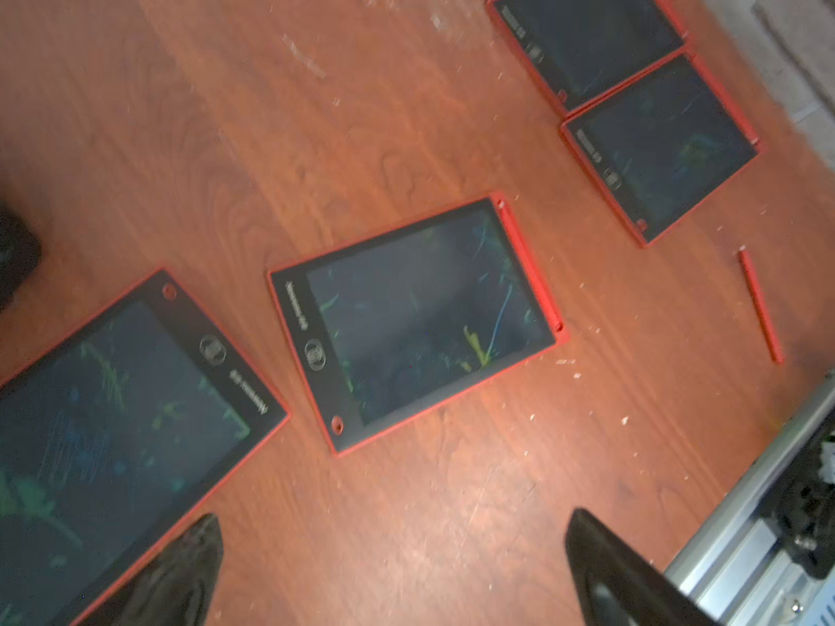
Query: Give the distance from the end effector fingertips to the spare stylus @ <760, 307>. Answer in inches.
Result: ~17.5 in
